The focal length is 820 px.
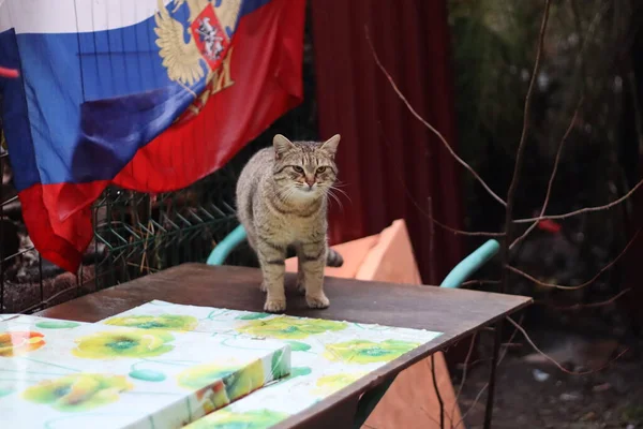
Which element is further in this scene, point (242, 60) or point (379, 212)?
point (379, 212)

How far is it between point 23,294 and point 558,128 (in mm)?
3199

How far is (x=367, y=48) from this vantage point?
305 cm

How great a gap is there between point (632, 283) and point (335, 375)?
2.90m

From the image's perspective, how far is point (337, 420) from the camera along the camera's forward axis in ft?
4.58

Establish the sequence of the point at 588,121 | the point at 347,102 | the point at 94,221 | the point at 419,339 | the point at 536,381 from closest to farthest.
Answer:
the point at 419,339
the point at 94,221
the point at 347,102
the point at 536,381
the point at 588,121

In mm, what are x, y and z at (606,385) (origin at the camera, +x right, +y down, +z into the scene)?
(1234, 741, 3553)

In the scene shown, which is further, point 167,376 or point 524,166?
point 524,166

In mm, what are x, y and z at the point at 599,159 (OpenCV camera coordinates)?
(1531, -304, 4512)

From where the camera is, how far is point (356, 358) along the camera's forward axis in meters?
1.53

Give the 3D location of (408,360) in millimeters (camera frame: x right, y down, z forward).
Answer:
(161, 269, 1509)

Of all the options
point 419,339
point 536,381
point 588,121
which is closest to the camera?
point 419,339

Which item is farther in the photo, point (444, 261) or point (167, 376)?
point (444, 261)

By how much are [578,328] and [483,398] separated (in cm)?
87

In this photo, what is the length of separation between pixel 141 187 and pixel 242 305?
529mm

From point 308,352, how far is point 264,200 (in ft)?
2.16

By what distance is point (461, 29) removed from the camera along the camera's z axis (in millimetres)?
4305

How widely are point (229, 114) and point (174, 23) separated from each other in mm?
354

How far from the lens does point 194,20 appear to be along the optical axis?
7.64 feet

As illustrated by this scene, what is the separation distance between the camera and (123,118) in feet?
6.99

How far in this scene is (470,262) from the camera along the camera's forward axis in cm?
214

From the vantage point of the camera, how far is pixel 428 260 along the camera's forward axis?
3.47 metres

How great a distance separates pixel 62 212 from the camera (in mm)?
2012
